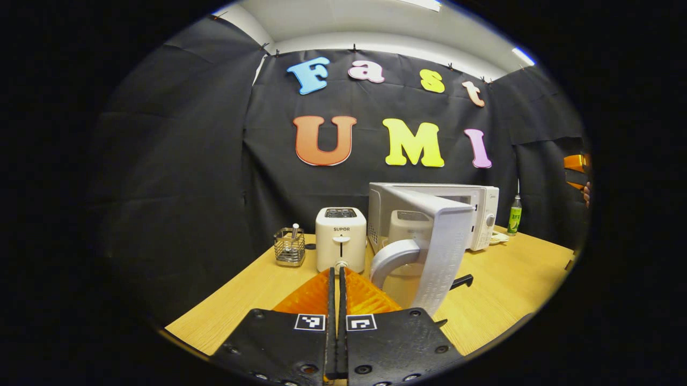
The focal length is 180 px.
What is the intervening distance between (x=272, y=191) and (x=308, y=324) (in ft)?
2.595

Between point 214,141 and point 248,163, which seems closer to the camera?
point 214,141

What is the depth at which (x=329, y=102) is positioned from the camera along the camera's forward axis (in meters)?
0.779

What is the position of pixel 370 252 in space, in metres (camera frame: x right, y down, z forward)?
(0.091, 0.203, 0.512)

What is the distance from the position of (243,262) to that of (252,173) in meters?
0.504

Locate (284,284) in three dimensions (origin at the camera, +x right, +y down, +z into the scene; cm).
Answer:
(-12.7, 22.2, 31.6)

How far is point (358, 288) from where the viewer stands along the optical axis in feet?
0.354

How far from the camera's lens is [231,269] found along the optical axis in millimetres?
601

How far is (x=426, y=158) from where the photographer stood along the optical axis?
80.6cm

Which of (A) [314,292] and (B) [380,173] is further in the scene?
(B) [380,173]

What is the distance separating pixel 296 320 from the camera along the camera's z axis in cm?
6.1

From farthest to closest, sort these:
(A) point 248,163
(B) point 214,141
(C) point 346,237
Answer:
1. (A) point 248,163
2. (B) point 214,141
3. (C) point 346,237

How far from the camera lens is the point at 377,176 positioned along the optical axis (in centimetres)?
80.1

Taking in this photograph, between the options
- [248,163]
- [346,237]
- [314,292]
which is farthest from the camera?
[248,163]

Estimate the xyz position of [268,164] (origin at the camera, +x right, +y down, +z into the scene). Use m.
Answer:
(-0.352, -0.169, 0.752)

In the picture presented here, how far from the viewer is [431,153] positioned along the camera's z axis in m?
0.804

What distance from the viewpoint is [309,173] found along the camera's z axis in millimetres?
778

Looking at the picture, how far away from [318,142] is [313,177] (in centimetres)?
19.3

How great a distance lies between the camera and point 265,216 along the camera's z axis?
0.774 metres

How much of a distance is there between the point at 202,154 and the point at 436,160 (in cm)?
110.4

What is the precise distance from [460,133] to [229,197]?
1287mm

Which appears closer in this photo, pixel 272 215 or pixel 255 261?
pixel 255 261

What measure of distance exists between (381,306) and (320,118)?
0.877 metres
